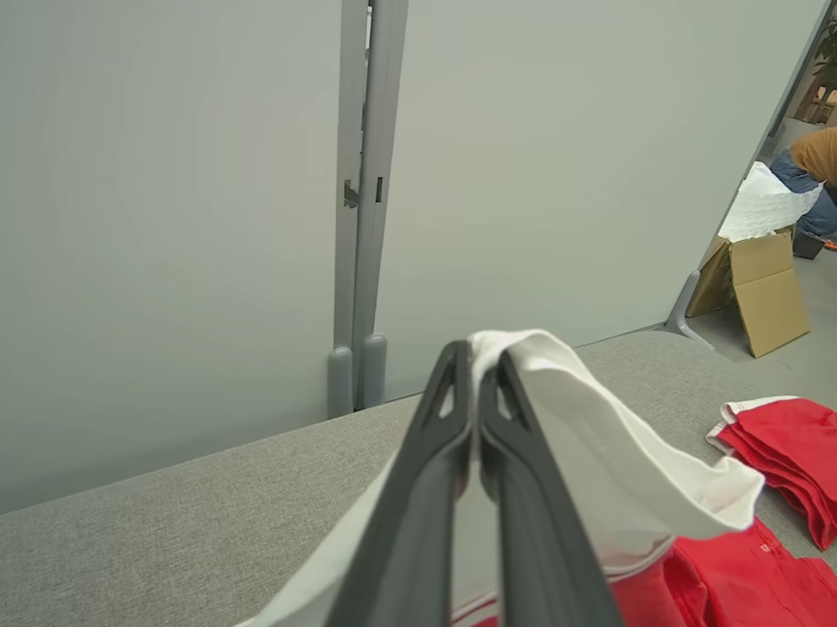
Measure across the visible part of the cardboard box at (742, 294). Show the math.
Actual span ~ 27.8 cm
Edge pixels: (733, 243), (753, 356)
Apparent span = sqrt((753 - 733)**2 + (356 - 243)**2) = 115 px
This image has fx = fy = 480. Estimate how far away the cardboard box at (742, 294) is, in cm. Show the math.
Distance from the camera = focal length * actual span / apparent span = 480 * 27.8 / 115 = 116.0 cm
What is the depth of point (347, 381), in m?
0.64
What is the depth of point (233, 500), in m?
0.31
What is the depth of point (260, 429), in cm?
61.8
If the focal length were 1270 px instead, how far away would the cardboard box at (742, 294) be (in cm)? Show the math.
Distance from the camera = focal length * actual span / apparent span = 1270 * 27.8 / 115 = 307.0 cm
